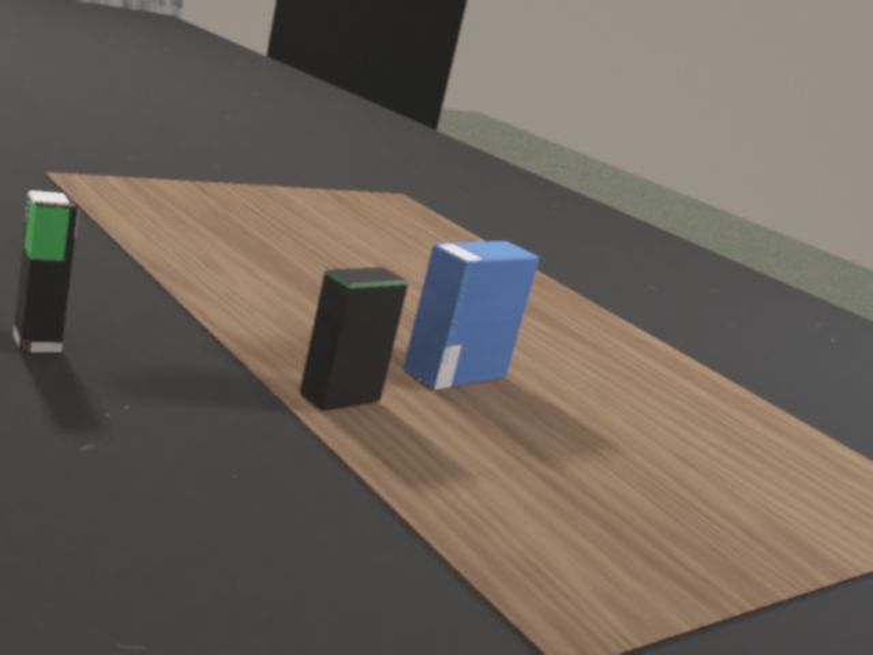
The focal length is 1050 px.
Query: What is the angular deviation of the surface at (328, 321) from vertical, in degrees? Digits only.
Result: 0
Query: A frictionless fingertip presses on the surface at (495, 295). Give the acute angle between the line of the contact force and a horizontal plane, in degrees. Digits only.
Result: 0
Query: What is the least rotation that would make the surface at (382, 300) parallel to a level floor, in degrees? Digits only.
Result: 90
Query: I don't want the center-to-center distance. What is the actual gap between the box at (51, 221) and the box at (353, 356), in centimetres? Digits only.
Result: 9
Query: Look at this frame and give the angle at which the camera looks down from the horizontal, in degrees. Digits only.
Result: 20
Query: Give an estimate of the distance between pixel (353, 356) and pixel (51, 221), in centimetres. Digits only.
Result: 12
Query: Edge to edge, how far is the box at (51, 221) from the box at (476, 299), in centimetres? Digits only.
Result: 14
